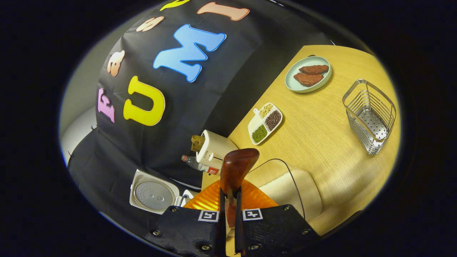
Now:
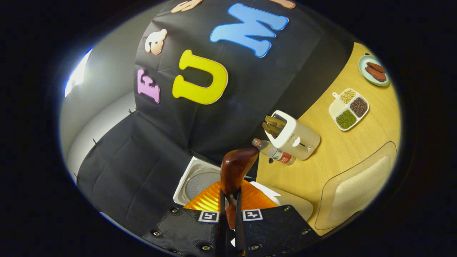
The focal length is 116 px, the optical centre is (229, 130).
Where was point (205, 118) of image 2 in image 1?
[150, 137]
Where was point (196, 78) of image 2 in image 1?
[141, 102]
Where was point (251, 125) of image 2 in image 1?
[188, 142]
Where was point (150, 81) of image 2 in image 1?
[107, 101]
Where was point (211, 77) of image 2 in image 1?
[152, 102]
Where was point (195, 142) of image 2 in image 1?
[147, 158]
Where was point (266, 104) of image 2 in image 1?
[197, 124]
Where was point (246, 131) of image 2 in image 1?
[184, 148]
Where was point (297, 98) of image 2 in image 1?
[225, 116]
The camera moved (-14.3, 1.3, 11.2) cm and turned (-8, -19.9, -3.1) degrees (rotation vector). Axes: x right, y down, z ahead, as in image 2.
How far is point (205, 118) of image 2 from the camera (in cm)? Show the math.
In image 1: (150, 137)
Lens distortion: too large to triangulate
Depth by eye ≈ 72.6 cm
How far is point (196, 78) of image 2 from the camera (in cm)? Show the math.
In image 1: (141, 102)
Lens distortion: too large to triangulate
Depth by eye ≈ 56.5 cm
